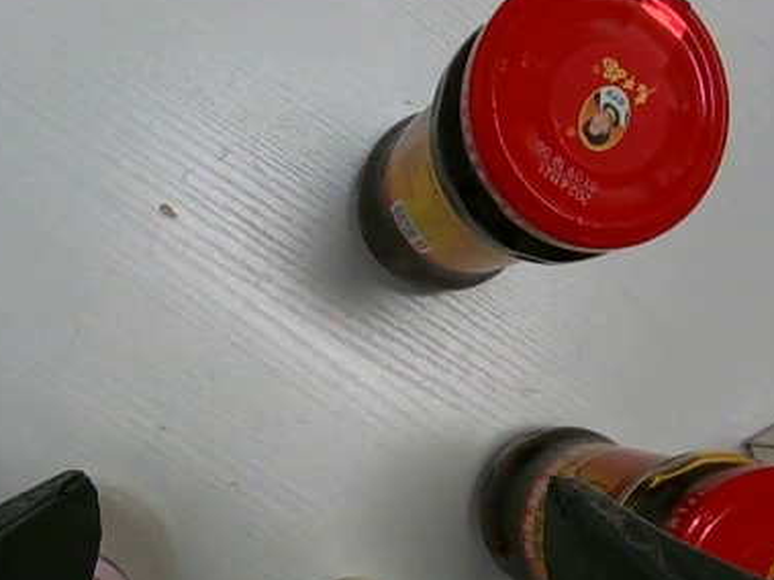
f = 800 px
Input: What forward advance puts the fingertips level with the squat red-lidded jar at pixel [568, 139]?
(A) 4.4 cm (B) 14.3 cm (C) 7.9 cm
Output: (C)
Input: On which side, left or right, of the fingers is the squat red-lidded jar at pixel [568, 139]?
(A) right (B) left
Output: (A)
